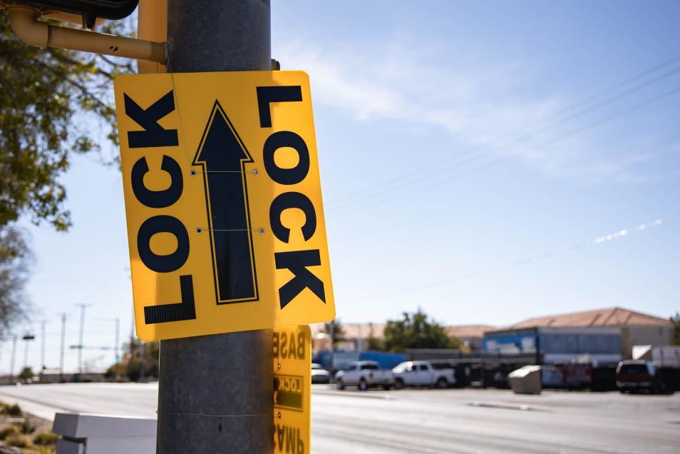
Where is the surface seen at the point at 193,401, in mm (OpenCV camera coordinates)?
(-417, 496, 2017)

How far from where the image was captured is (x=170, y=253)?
2.10m

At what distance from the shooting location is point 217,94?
2261 millimetres

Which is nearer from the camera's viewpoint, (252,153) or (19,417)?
(252,153)

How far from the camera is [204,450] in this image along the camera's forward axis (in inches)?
78.0

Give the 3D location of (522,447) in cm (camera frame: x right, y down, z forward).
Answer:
(332, 402, 1293)

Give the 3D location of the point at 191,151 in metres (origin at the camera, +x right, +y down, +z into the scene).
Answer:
(-0.46, -0.23, 2.19)

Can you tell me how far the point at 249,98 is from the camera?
2.29 meters

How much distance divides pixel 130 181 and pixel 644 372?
3795cm

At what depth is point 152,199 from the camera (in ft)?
6.98

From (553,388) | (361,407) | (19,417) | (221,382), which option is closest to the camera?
(221,382)

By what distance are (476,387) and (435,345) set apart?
3518cm

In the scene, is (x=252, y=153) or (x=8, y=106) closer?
(x=252, y=153)

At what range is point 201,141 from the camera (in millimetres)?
2209

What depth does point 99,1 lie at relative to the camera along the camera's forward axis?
2300 millimetres

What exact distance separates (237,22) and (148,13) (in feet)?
1.49

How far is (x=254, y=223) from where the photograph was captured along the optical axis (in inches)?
85.3

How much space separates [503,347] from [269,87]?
193ft

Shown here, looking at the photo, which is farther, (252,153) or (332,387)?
(332,387)

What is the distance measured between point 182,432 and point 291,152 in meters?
0.91

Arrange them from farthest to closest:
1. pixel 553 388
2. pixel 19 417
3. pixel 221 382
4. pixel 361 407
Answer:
pixel 553 388 → pixel 361 407 → pixel 19 417 → pixel 221 382

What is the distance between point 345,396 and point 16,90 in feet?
79.1

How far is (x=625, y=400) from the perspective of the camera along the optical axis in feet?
99.0
